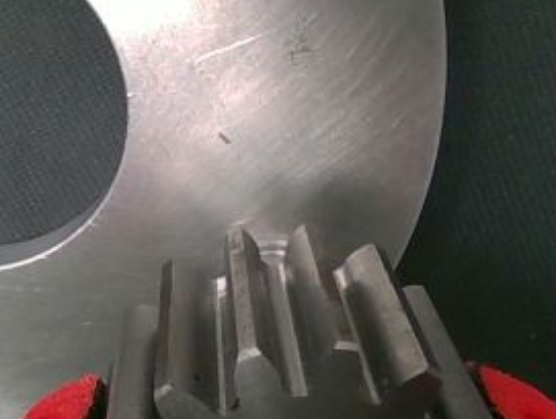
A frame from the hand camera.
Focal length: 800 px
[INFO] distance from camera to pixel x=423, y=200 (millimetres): 115
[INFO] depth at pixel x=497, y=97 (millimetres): 116
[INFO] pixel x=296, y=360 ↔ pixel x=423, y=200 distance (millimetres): 45
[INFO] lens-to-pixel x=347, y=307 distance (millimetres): 85
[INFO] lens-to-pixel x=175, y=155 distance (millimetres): 110
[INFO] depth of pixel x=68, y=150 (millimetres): 115
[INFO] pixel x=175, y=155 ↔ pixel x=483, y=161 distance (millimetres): 45
